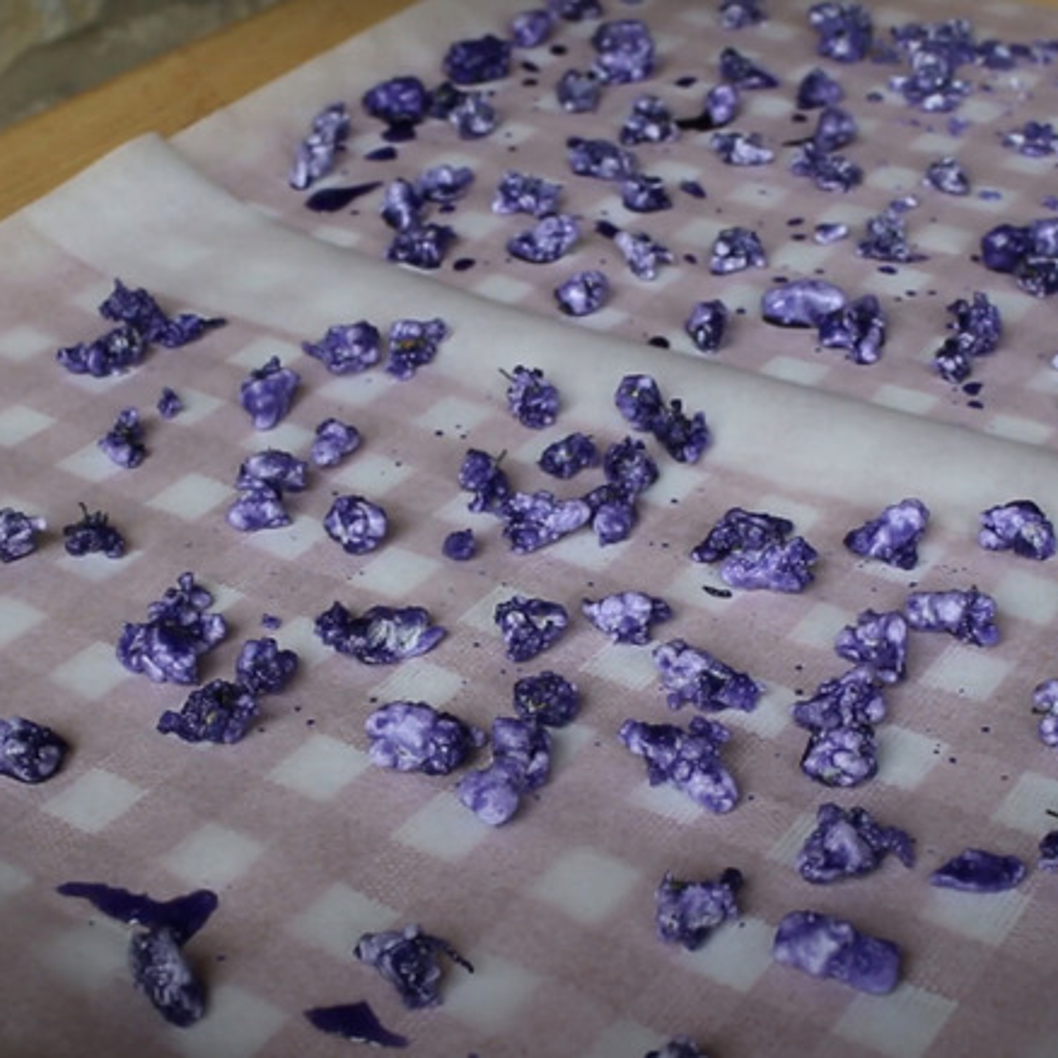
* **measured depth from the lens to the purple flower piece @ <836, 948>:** 0.514 m
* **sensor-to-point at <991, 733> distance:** 0.572 m
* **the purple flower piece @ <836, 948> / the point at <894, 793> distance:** 0.051 m
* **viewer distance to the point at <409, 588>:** 0.621 m
